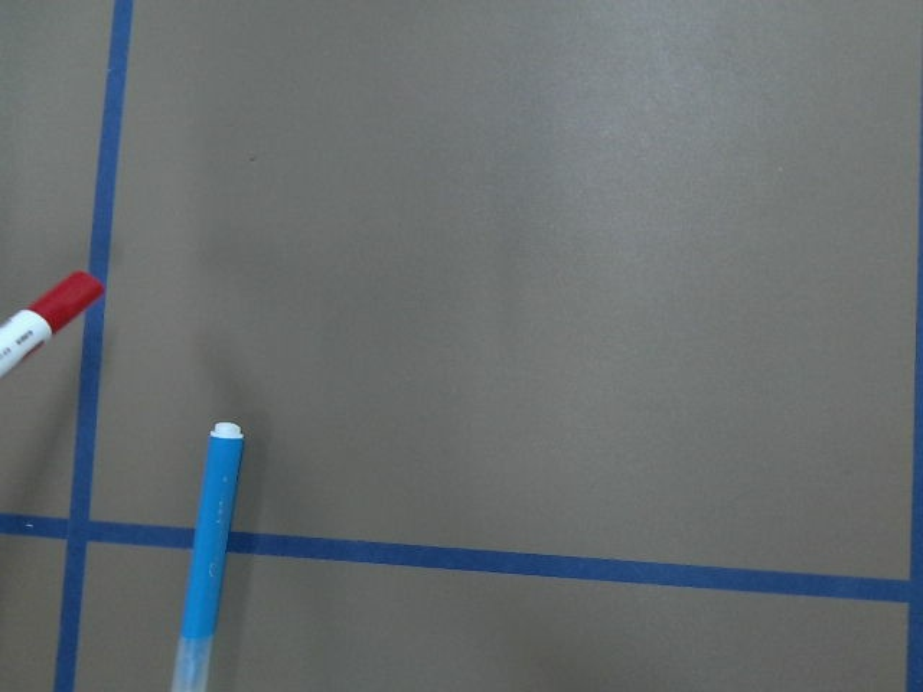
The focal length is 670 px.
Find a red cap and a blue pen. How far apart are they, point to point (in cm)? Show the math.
Red cap: at (72, 296), depth ~ 28.6 cm
Blue pen: at (225, 443), depth ~ 30.9 cm
Offset in the image plane ~ 8.9 cm
Depth offset = 30.9 - 28.6 = 2.3 cm
Distance = sqrt(offset in the image plane**2 + depth offset**2) = sqrt(8.9**2 + 2.3**2) = 9.2 cm
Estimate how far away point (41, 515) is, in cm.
32.4
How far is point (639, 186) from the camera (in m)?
0.32
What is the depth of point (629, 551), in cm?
30.8
